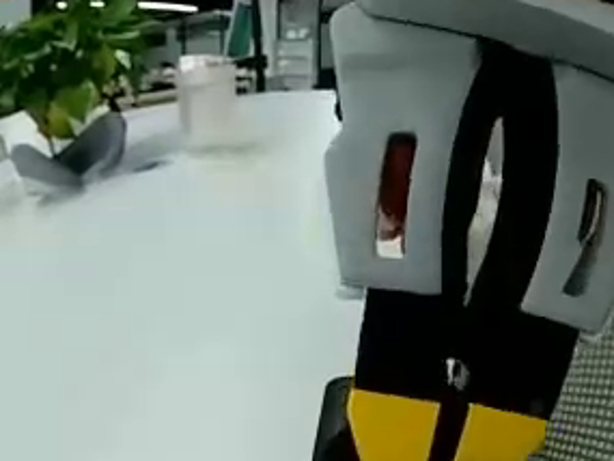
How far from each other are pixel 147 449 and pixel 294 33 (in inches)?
257.46

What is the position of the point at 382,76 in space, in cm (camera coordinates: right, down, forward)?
(1.5, -3.5, 9.6)

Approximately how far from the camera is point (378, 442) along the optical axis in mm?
102

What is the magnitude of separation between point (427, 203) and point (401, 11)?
43 mm

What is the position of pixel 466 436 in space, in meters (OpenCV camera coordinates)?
(0.040, 0.050, 0.099)

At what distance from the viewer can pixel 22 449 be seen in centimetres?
16.3

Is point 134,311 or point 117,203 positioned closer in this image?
point 134,311

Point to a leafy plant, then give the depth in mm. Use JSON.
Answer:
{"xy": [48, 63], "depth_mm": 530}

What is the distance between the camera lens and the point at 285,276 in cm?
28.9

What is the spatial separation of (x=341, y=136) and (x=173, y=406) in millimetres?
145

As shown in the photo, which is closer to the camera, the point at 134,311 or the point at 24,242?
the point at 134,311

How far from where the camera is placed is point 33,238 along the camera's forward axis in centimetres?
42.3

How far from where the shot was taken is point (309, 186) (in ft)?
1.539

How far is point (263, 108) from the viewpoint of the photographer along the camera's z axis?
3.650 feet

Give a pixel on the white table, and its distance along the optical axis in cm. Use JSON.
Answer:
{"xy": [16, 425], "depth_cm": 17.8}

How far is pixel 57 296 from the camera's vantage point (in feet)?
0.969

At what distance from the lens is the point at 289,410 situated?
180 millimetres

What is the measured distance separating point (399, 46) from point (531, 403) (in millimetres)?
91

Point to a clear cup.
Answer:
(207, 98)

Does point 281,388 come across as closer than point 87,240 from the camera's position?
Yes
